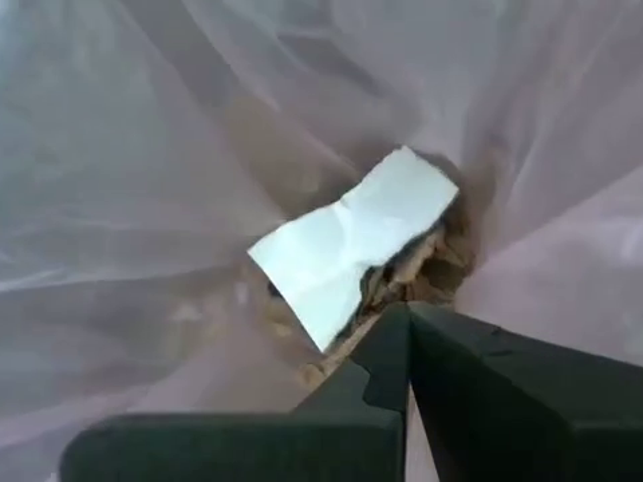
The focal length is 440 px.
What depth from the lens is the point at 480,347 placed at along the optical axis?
0.070 m

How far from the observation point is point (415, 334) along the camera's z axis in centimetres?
8.3

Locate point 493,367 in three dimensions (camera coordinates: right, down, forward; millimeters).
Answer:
(25, 18, 60)

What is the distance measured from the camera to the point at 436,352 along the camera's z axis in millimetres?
74

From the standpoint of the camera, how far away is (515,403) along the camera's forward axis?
0.054 meters

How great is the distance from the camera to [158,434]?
0.124 feet

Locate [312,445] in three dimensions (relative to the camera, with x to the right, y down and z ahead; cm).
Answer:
(-0.1, 1.7, 3.6)

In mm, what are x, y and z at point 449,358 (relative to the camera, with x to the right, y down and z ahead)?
(22, 20, 72)

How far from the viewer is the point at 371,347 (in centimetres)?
7.9

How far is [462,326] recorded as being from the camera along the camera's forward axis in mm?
83

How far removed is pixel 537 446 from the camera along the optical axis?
0.032 m

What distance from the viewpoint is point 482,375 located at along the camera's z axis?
6.4cm
